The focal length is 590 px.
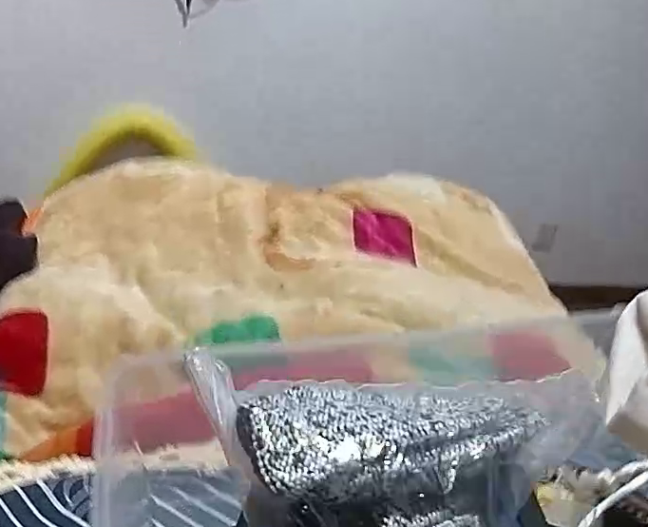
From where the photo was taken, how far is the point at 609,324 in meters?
0.272

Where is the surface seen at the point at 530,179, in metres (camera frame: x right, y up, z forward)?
(0.636, 0.274, 1.732)

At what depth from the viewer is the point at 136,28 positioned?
1.271 m

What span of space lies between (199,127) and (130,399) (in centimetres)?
128.9

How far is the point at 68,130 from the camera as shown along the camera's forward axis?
1.332m

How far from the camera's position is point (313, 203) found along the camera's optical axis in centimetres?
74.6

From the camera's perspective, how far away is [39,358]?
500 mm

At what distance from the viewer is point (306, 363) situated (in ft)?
0.796

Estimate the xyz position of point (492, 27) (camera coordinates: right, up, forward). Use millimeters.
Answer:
(444, 665, 1477)

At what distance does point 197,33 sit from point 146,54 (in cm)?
13.0

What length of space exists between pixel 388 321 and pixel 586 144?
1.444 meters

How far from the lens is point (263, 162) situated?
1.505 m

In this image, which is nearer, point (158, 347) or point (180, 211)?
point (158, 347)

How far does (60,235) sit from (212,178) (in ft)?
0.697

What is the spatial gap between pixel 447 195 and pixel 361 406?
769 millimetres

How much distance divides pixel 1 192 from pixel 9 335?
1025 mm

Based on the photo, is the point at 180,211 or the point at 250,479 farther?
the point at 180,211

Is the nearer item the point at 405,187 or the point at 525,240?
the point at 405,187

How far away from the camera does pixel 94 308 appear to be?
1.797ft

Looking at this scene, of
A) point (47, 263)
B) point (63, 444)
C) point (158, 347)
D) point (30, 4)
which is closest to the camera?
point (63, 444)

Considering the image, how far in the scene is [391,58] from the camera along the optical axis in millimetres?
1462

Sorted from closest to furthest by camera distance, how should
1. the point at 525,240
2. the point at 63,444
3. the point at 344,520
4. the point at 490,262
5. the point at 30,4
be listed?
the point at 344,520 < the point at 63,444 < the point at 490,262 < the point at 30,4 < the point at 525,240

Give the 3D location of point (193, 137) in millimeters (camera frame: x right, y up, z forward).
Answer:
(-332, 321, 1430)
